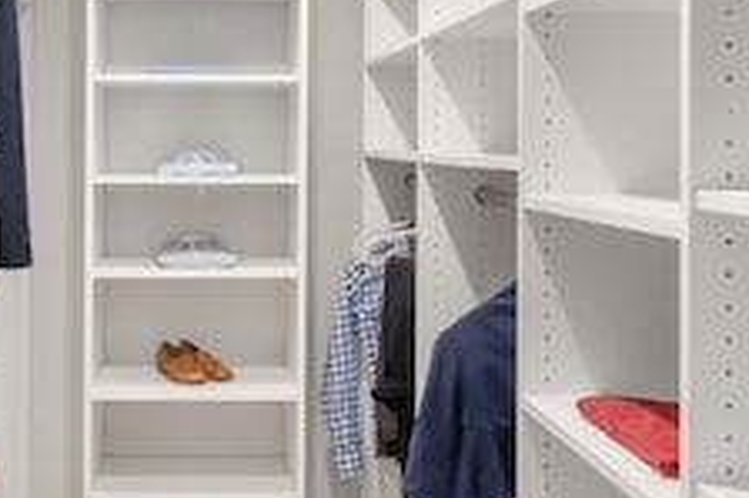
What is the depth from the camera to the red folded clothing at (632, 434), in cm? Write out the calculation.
Edge pixels: (576, 407), (679, 408)
Real span across the line of sight ~ 13.8 cm
Apparent span = sqrt((679 - 576)**2 + (408 - 407)**2) = 103 px
Focal length ~ 1200 px
Distance = focal length * real span / apparent span = 1200 * 13.8 / 103 = 160.8 cm
